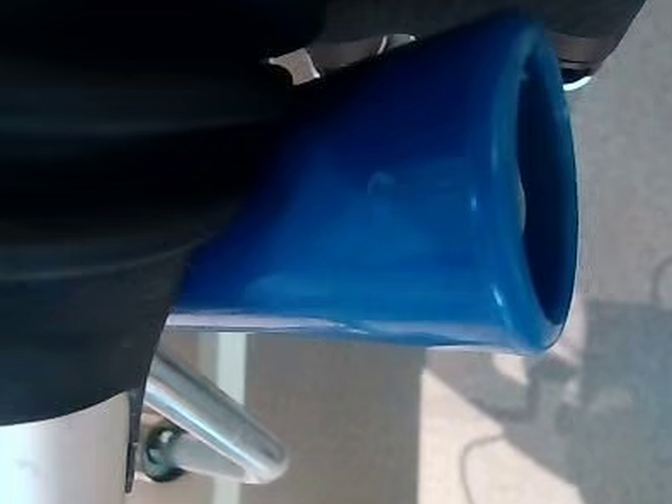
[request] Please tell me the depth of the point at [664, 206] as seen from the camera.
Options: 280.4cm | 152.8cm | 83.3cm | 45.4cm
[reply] 45.4cm
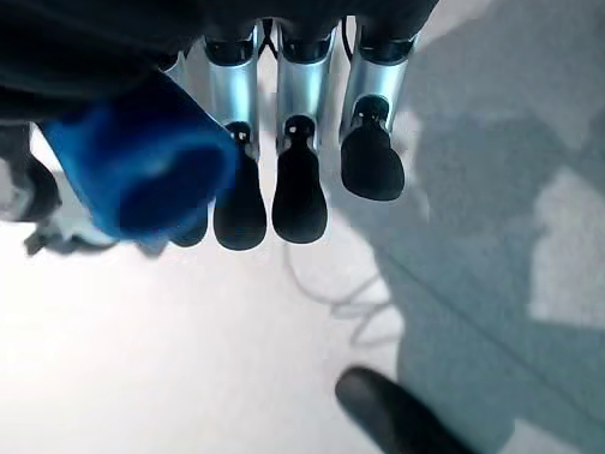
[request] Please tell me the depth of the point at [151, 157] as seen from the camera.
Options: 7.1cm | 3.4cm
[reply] 7.1cm
